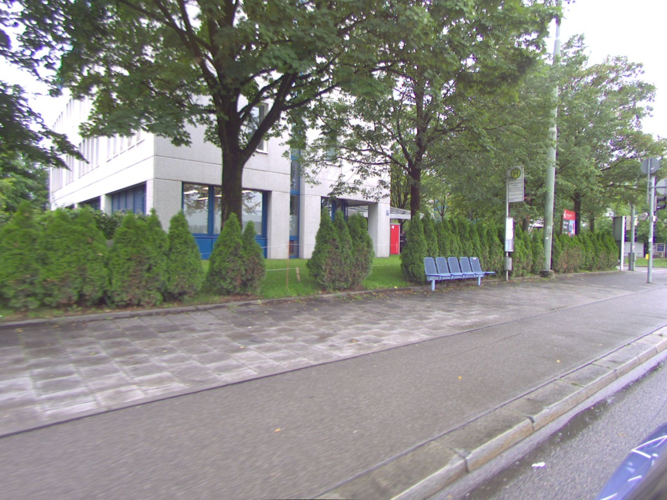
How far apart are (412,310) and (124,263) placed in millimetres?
4944

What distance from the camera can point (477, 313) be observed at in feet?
25.0

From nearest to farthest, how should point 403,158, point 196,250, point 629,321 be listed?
1. point 196,250
2. point 629,321
3. point 403,158

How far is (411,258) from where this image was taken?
10319 millimetres

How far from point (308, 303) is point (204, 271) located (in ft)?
6.45

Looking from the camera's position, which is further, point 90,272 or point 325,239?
point 325,239

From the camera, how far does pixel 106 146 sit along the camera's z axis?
1957 cm

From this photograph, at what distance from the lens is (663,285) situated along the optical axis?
14.2 m

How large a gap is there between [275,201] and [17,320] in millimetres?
13100

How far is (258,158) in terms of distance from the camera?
17115 mm

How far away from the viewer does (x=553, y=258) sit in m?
16.1

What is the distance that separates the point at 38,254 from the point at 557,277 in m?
14.9

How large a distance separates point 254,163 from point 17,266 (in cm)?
1249

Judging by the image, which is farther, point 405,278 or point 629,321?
point 405,278

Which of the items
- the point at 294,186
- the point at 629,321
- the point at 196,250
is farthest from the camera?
the point at 294,186

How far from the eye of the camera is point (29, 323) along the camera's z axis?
5.08m

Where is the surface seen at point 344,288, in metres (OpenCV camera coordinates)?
(0.23, 0.80, 8.89)

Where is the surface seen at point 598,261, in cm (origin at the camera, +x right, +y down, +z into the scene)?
(1160, 48, 1878)

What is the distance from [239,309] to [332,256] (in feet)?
7.94

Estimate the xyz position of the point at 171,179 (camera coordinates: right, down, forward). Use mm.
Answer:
(-5876, -2476, 14723)

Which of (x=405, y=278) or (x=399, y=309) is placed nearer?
(x=399, y=309)

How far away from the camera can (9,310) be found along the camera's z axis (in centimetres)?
517

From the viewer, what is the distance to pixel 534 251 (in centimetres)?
1488
